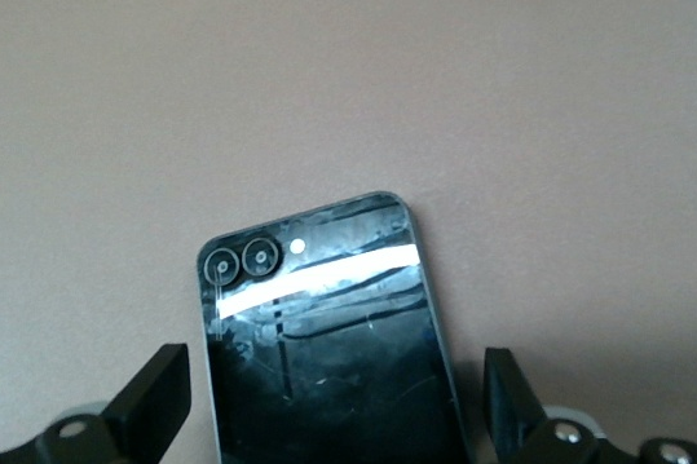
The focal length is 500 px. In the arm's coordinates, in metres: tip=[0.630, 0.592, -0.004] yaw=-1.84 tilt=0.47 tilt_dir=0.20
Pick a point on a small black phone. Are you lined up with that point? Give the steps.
Small black phone: pixel (335, 394)
Where the gripper would land: (341, 359)
Error right in the picture ≈ 0.003 m
Error up in the picture ≈ -0.008 m
Picture right, in the arm's axes = (cos(yaw), sin(yaw)) = (cos(-1.84), sin(-1.84)) = (-0.266, -0.964)
Picture up, in the arm's axes = (-sin(yaw), cos(yaw)) = (0.964, -0.266)
Move = error right × picture right + error up × picture up = 0.003 × (-0.266, -0.964) + (-0.008) × (0.964, -0.266) = (-0.009, -0.001) m
New position = tip + move = (0.630, 0.592) + (-0.009, -0.001) = (0.621, 0.591) m
Distance to move = √((-0.009)² + (-0.001)²) = 0.009 m
Lined up (within 0.02 m)? 0.009 < 0.02, so yes
